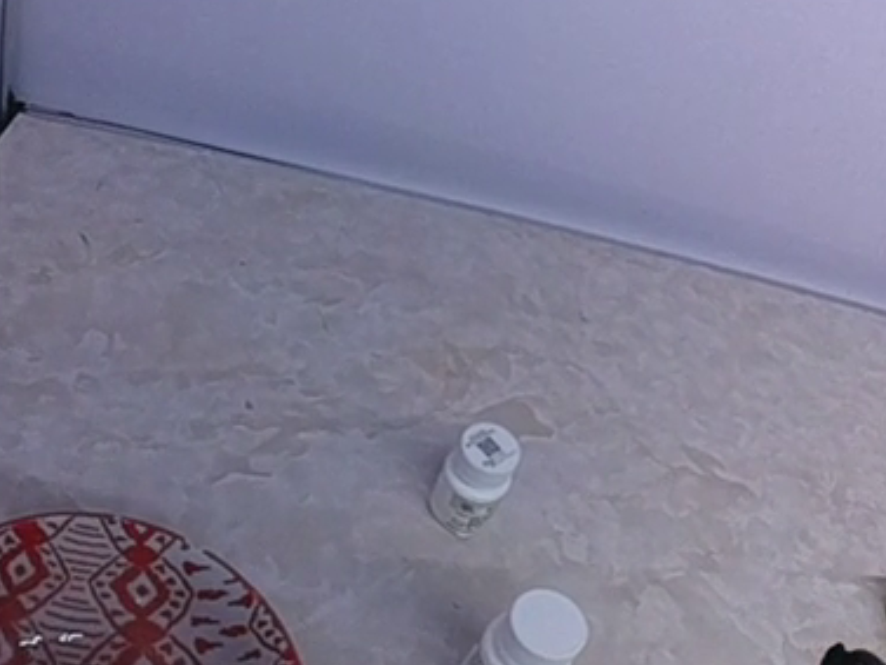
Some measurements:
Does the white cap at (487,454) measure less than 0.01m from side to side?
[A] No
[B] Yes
A

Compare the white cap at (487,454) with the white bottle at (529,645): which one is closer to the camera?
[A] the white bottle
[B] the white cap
A

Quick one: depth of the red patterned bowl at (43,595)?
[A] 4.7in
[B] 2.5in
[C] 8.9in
C

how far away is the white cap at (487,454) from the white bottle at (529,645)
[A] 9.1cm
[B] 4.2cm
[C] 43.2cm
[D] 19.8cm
A

